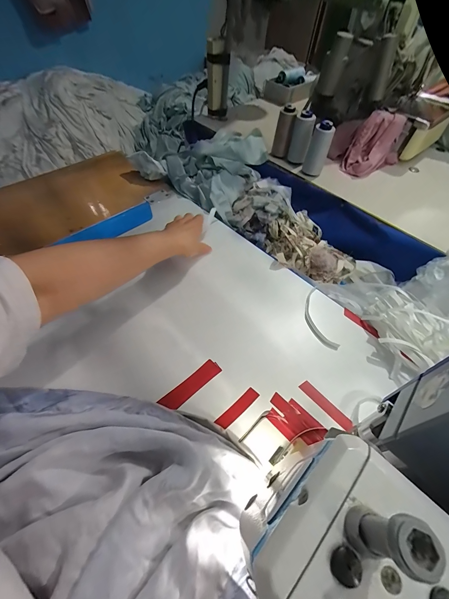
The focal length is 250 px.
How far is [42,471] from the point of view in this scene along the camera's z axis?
10.82 inches

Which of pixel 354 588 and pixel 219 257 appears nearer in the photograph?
pixel 354 588

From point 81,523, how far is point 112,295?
30.9 centimetres

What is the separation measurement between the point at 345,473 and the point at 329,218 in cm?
60.1

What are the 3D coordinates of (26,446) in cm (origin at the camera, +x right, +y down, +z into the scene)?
(-23.4, 17.4, 30.1)

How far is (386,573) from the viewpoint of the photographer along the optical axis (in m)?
0.11

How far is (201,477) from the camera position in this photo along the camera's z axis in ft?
0.85

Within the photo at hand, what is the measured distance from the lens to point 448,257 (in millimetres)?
451

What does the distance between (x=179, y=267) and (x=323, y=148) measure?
44.4 cm

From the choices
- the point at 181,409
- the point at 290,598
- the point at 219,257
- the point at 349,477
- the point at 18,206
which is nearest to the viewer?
the point at 290,598

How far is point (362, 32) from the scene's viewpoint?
1.977 feet

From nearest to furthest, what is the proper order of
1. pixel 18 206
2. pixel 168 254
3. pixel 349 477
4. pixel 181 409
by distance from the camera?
pixel 349 477 → pixel 181 409 → pixel 168 254 → pixel 18 206

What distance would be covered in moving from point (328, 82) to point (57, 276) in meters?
0.79

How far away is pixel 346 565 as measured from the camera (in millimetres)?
109

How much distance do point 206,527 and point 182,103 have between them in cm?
234.0

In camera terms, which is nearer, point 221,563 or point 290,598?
point 290,598

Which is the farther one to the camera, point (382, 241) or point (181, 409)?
point (382, 241)

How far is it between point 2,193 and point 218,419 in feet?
2.52

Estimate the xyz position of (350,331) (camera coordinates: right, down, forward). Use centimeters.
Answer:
(21.7, 5.6, 43.9)

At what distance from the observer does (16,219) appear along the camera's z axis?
2.244 feet

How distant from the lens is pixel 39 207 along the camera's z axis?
26.36 inches

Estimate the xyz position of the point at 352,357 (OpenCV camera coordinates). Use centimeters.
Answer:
(20.7, 9.4, 41.1)

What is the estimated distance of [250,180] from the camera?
66.8 centimetres
